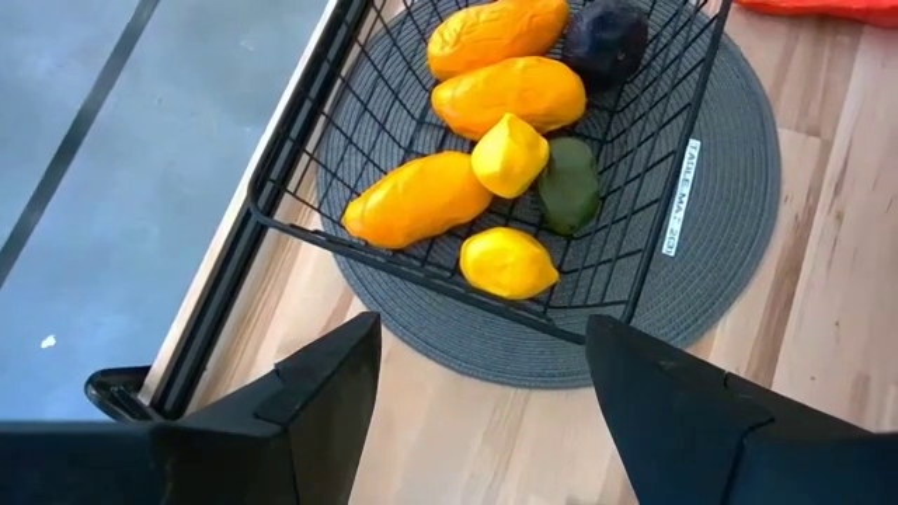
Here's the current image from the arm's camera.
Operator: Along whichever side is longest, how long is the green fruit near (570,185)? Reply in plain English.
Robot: At its longest, the green fruit near (570,185) measures roughly 70 millimetres.
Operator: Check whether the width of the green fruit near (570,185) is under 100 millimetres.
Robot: yes
